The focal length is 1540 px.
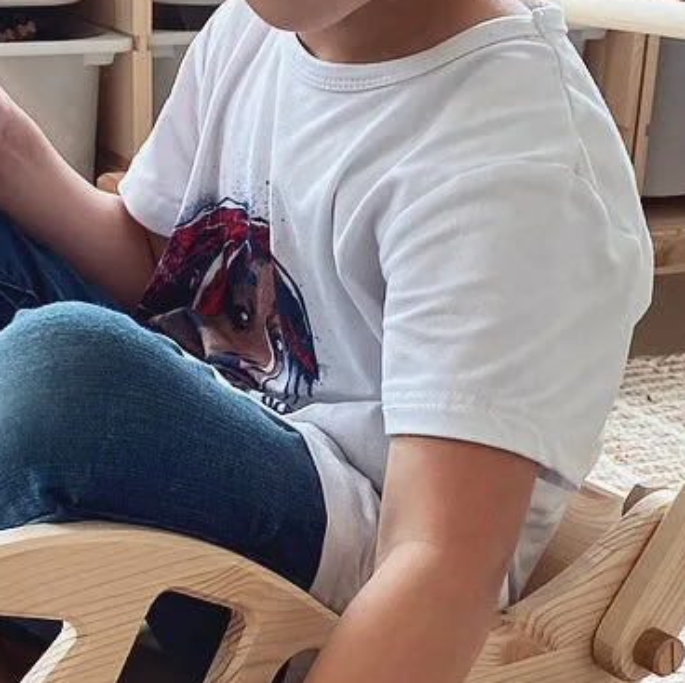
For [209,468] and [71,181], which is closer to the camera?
[209,468]

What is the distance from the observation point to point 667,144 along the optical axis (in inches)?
74.7

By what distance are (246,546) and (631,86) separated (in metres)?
1.26

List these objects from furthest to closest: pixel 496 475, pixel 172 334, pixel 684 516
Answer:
1. pixel 172 334
2. pixel 684 516
3. pixel 496 475

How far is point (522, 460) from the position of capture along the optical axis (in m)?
0.58

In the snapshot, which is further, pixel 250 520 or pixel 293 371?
pixel 293 371

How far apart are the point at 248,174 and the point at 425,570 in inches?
10.5

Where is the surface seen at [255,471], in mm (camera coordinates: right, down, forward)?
(-34, 52, 612)

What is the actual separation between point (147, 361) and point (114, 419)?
3 cm

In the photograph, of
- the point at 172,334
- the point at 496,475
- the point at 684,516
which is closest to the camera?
the point at 496,475

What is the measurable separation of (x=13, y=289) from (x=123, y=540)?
257 mm

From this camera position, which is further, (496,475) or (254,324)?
(254,324)

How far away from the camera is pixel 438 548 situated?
56 centimetres

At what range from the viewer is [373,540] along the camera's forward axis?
0.64 metres

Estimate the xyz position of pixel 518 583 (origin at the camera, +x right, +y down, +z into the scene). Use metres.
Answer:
(0.08, 0.11, 0.71)

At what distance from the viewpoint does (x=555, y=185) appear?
613 millimetres

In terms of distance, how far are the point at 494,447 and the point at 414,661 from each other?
9 cm

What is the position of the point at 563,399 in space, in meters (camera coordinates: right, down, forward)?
(0.08, 0.02, 0.59)

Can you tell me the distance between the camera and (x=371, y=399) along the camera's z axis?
70cm

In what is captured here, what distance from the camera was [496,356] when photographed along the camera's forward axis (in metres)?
0.58

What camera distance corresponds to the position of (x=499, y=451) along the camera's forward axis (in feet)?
1.88

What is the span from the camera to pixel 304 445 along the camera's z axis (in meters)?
0.64

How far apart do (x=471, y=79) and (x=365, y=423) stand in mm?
151
